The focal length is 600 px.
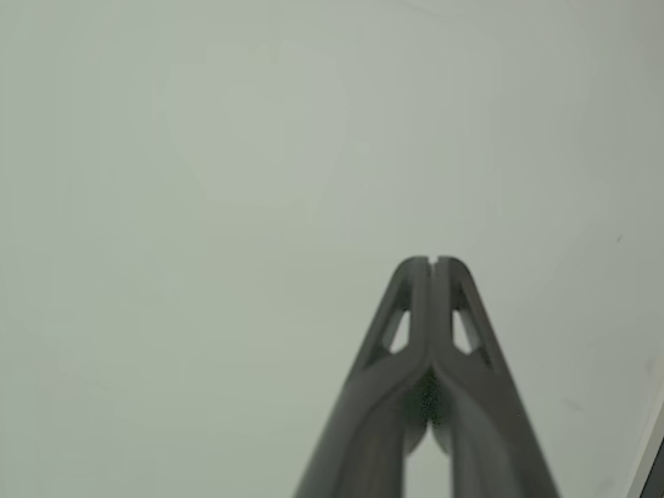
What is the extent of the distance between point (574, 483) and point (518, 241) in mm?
471

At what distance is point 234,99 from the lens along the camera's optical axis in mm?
643

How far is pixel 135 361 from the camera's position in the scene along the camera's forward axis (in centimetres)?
82.9

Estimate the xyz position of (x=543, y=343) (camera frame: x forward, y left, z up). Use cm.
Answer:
(77.3, -28.4, -12.9)

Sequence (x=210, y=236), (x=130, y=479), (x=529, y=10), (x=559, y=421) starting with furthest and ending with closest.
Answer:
(x=130, y=479)
(x=559, y=421)
(x=210, y=236)
(x=529, y=10)

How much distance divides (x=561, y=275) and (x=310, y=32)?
41.3 centimetres

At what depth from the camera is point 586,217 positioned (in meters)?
0.674

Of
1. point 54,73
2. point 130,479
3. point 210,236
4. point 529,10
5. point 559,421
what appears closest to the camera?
point 529,10

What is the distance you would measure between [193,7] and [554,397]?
2.200ft

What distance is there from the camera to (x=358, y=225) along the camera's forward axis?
0.706 meters

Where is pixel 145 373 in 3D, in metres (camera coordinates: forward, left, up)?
(0.839, 0.240, -0.163)

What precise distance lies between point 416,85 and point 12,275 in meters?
0.524

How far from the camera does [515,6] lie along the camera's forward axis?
56.5 centimetres

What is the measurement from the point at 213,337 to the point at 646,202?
22.24 inches

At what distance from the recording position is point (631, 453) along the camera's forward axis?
2.845ft

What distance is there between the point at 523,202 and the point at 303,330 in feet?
1.061

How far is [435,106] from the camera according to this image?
2.051 feet

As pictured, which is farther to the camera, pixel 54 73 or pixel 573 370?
pixel 573 370

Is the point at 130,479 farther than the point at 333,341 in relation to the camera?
Yes

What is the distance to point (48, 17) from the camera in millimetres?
617

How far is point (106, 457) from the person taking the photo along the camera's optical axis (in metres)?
0.922

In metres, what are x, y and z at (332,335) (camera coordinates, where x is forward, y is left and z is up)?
(0.790, -0.001, -0.112)

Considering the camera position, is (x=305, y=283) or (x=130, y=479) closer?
(x=305, y=283)
